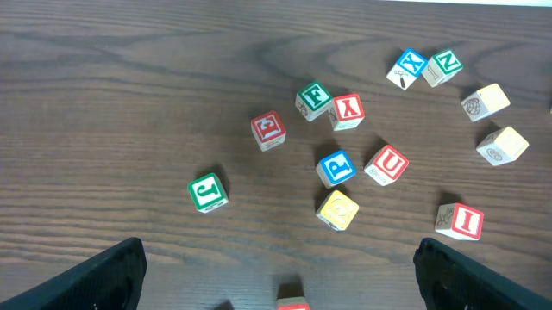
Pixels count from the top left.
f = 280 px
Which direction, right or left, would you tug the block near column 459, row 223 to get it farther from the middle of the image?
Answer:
Right.
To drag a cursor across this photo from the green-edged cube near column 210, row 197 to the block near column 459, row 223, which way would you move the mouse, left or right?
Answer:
Right.
